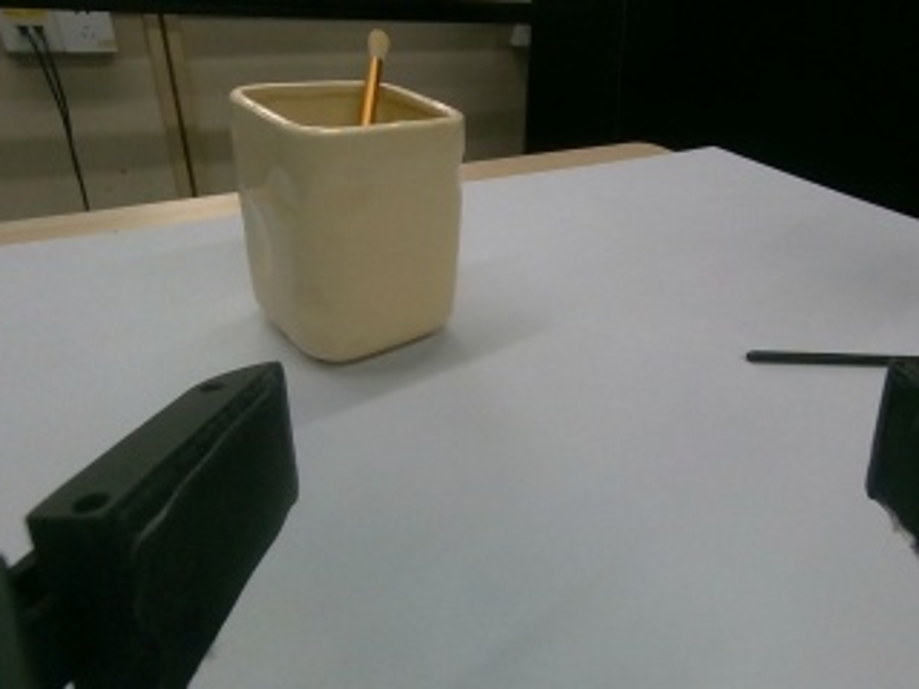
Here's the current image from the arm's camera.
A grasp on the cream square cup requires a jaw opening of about 9.5cm.
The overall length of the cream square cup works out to 13.8cm.
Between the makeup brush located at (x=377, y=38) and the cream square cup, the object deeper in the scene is the makeup brush.
